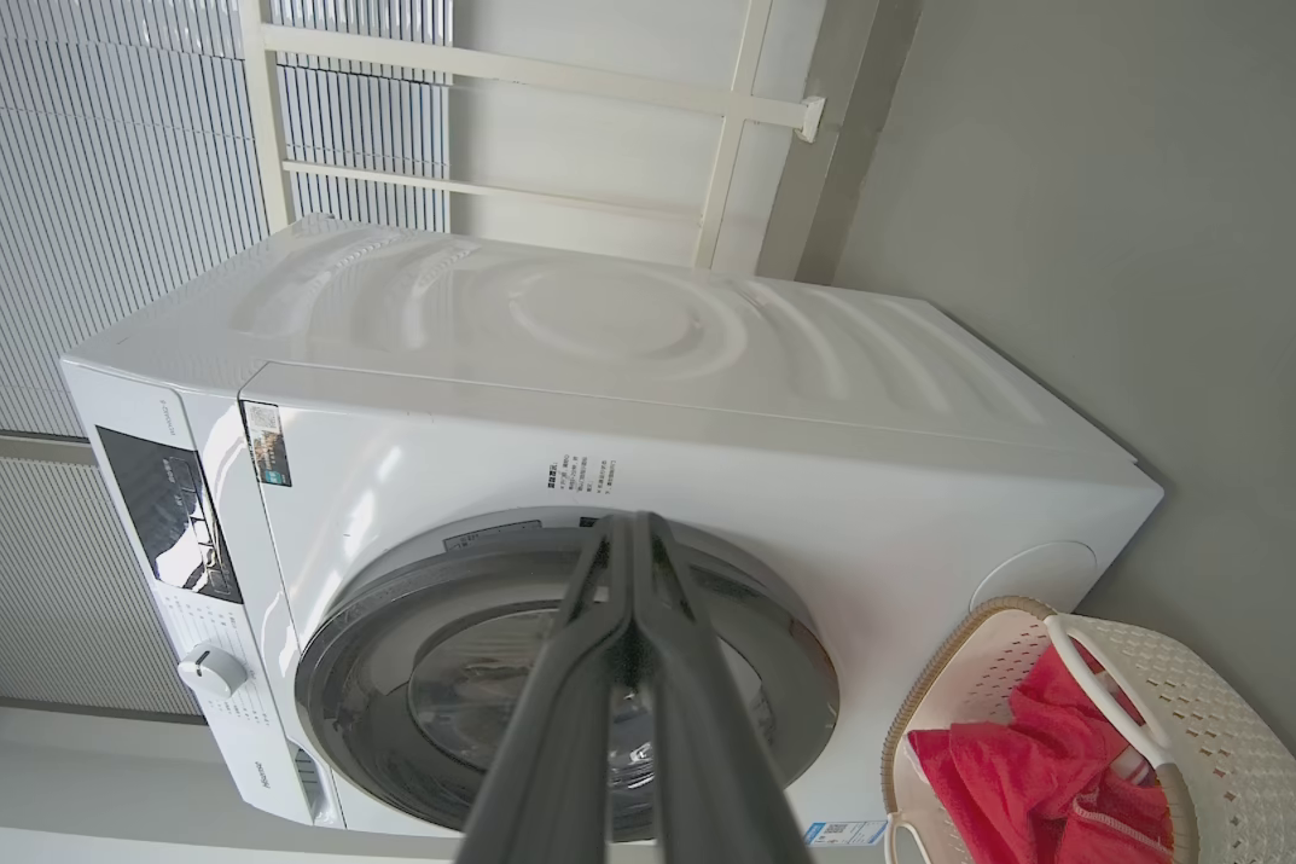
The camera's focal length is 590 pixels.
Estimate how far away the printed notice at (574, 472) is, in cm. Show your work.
True size ~ 4.9 cm
Edge pixels: (548, 470), (616, 476)
Size in pixels = sqrt((616 - 548)**2 + (476 - 470)**2) = 68 px
Depth = focal length * true size / size in pixels = 590 * 4.9 / 68 = 42.5 cm
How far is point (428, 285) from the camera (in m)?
0.59
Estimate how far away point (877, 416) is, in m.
0.48
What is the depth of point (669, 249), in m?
1.23
